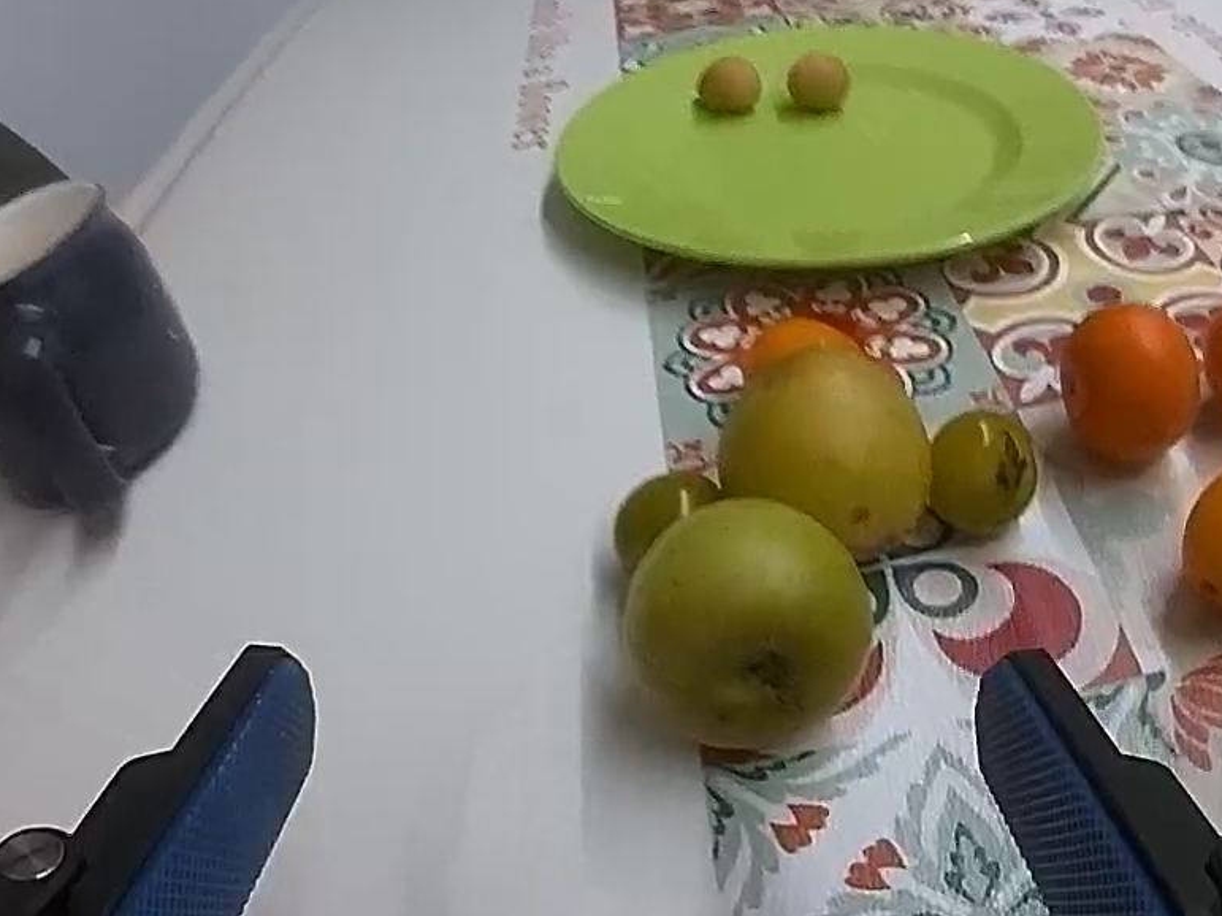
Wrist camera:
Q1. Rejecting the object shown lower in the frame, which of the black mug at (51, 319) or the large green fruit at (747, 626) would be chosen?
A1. The black mug.

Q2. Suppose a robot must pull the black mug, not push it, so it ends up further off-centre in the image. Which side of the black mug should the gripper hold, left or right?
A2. Left.

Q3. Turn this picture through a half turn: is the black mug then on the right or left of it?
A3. Right.

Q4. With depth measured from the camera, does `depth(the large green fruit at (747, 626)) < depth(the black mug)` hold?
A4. Yes.

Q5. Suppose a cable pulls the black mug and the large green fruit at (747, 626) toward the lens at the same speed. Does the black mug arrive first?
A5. No.

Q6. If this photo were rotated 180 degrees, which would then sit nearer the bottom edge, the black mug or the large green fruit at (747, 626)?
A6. The black mug.

